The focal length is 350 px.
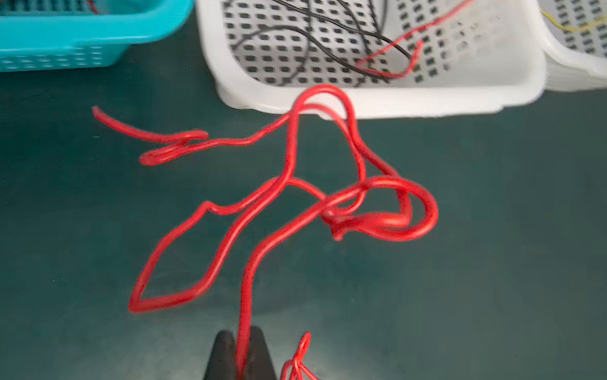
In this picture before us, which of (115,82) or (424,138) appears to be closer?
(115,82)

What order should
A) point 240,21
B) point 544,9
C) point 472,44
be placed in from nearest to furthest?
point 240,21, point 472,44, point 544,9

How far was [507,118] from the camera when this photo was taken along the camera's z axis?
1.439ft

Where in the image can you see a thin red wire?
[277,190]

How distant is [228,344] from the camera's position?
0.286 feet

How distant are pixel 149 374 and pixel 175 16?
0.21 meters

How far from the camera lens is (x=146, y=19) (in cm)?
14.9

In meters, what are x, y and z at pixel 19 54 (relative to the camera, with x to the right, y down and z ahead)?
(-0.122, -0.054, 0.124)

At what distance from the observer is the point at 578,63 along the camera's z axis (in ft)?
1.01

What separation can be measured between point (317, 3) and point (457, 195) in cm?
22.4

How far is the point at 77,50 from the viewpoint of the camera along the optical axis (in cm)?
14.3

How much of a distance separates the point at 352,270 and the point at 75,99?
0.25 meters

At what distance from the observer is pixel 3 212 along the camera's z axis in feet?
0.63

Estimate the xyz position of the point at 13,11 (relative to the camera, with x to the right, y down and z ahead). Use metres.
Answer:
(-0.205, -0.118, 0.201)

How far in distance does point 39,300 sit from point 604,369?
526mm

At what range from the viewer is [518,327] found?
1.282 feet

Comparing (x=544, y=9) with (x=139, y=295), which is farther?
(x=544, y=9)

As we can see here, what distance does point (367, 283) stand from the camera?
317 millimetres
